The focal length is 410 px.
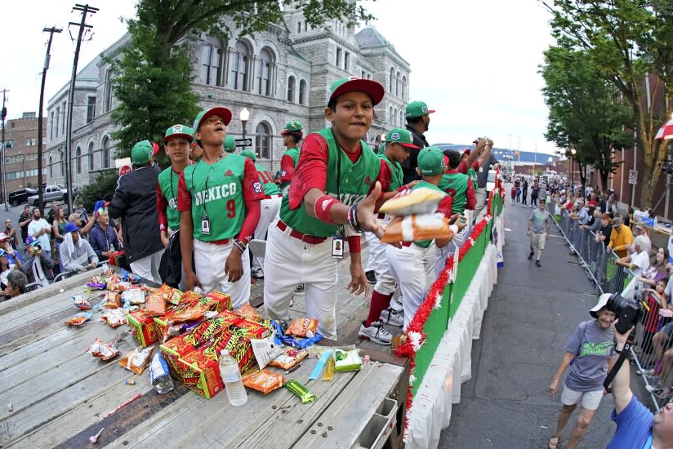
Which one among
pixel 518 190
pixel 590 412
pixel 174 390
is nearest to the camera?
pixel 174 390

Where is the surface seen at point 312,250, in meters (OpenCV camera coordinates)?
(-0.18, 0.19, 3.08)

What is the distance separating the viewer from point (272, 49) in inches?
1363

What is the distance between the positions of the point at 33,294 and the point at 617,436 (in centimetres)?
567

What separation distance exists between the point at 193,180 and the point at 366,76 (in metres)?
52.7

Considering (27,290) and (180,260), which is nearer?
(180,260)

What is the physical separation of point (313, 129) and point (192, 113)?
2584cm

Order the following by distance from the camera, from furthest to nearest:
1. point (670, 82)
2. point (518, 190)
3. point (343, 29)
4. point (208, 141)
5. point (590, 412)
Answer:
point (343, 29) → point (518, 190) → point (670, 82) → point (590, 412) → point (208, 141)

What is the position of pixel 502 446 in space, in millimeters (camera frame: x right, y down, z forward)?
(2001, 2669, 4913)

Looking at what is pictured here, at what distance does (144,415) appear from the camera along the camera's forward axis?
2161 millimetres

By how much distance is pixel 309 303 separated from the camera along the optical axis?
3256 millimetres

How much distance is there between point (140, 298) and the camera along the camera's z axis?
3.52 meters

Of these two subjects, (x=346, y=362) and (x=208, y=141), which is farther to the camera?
(x=208, y=141)

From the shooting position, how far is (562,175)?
75.5 metres

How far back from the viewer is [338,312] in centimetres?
516

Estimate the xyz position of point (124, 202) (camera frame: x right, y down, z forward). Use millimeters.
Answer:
(-2378, -243, 4589)

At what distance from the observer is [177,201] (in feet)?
12.5

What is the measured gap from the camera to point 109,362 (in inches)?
107

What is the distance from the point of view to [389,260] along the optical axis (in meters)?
4.46

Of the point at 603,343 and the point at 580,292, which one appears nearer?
the point at 603,343

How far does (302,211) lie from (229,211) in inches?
35.0

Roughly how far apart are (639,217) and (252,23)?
18.9m

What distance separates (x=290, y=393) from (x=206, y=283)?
67.5 inches
